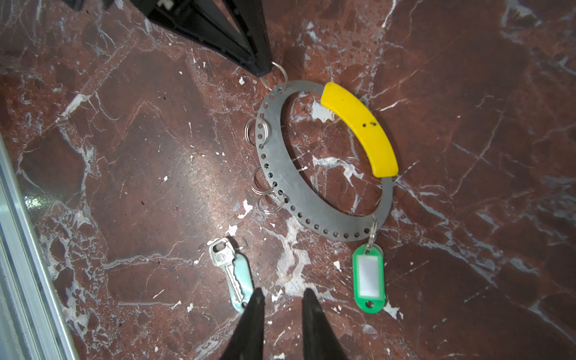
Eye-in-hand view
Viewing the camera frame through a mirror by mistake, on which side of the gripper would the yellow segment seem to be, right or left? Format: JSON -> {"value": "left"}
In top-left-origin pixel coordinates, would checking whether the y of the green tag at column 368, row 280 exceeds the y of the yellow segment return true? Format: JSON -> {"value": "yes"}
